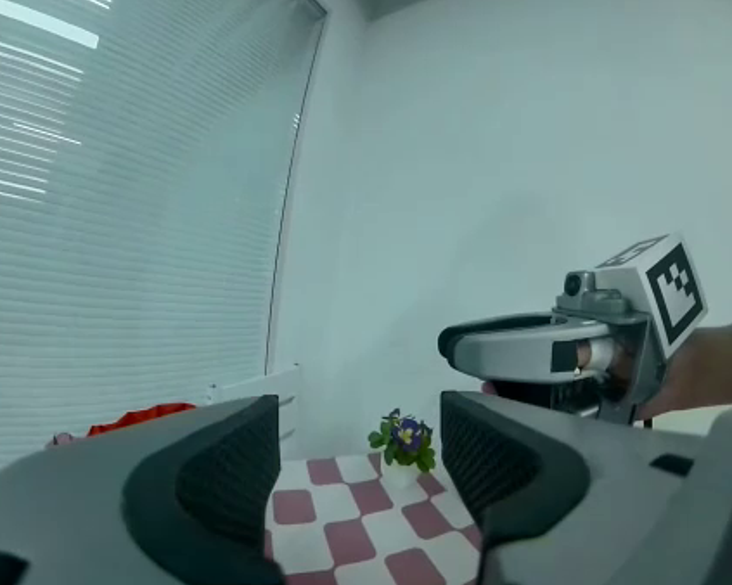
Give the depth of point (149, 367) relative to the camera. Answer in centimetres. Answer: The camera is 52.7 centimetres from point (149, 367).
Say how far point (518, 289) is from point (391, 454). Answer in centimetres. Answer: About 57.0 centimetres apart.
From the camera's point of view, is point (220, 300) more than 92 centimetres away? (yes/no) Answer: no
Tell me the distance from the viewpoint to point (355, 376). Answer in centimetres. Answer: Somewhere near 98.7 centimetres.
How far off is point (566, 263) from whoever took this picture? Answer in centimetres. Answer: 63.7 centimetres from the camera.
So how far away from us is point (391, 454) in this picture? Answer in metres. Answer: About 0.429 metres from the camera.
